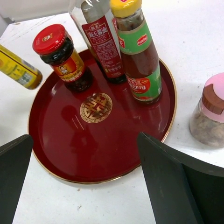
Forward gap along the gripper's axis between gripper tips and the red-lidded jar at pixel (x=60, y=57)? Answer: I'd say 0.199 m.
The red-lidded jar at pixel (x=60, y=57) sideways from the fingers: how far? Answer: Probably 0.045 m to the left.
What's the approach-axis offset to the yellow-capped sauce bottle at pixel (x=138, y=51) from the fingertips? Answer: That'd be 0.124 m.
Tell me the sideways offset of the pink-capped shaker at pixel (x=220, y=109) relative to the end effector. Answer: Estimate: 0.141 m to the right.
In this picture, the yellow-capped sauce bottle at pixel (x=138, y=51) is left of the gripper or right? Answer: Looks like right.
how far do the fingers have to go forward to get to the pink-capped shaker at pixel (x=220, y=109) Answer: 0.043 m in the pointing direction.
